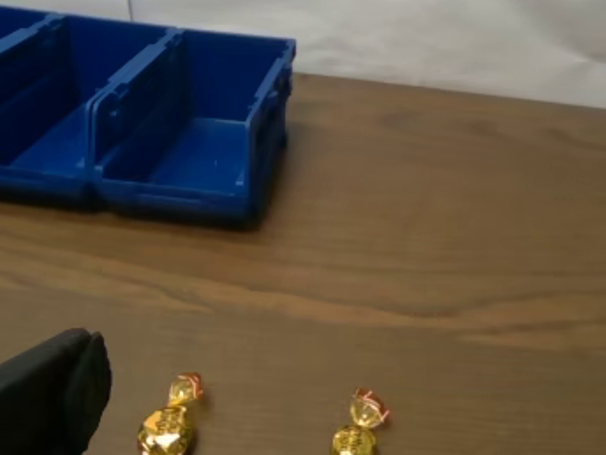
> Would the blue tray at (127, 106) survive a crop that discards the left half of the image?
no
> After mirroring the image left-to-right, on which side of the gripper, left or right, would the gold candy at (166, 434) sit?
right
